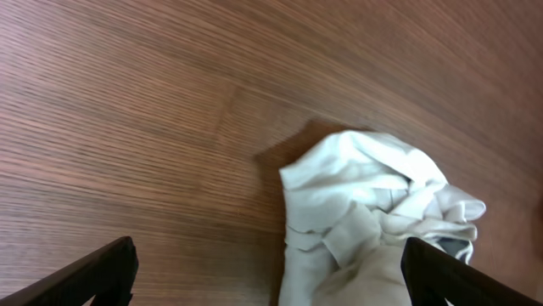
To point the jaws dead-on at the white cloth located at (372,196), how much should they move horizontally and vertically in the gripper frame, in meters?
The alignment correction needed for the white cloth located at (372,196) in the tool frame is 0.083 m right and 0.060 m down.

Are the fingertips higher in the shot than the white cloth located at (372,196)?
No.

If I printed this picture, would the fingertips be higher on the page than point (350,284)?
Yes.

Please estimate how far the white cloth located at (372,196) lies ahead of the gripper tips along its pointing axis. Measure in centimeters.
I'd say 11.8 cm.

